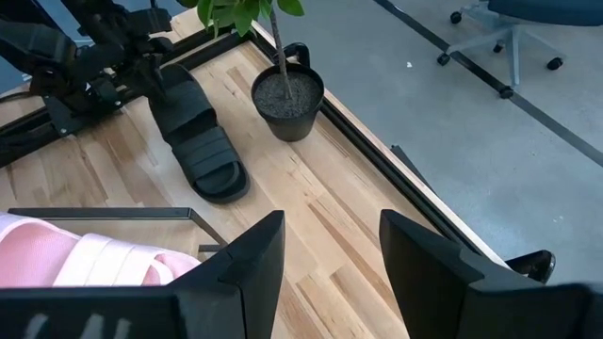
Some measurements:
Input: How much farther than the surface at <320, 250> is the surface at <465, 147> from the camera in centimetres?
Output: About 110.8 cm.
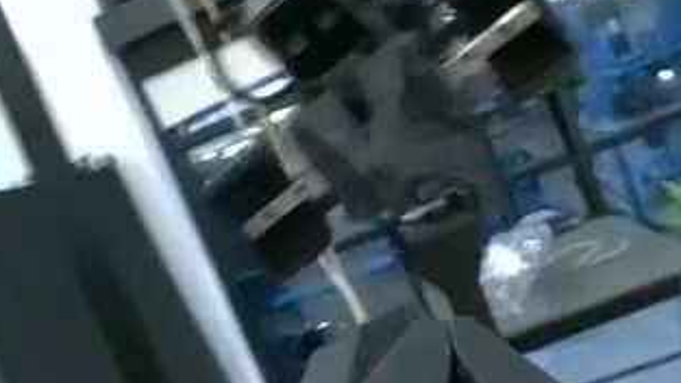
Input: How much farther than the surface at <555, 277> is the surface at <42, 264> from the camera in centimetres?
Output: About 209.0 cm.
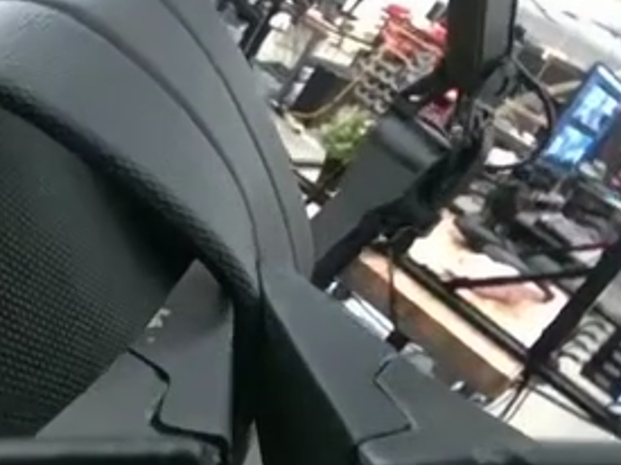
Input: How much farther than the surface at <48, 71> is the surface at <445, 154> from the camera in centimetres?
Output: About 49.0 cm.
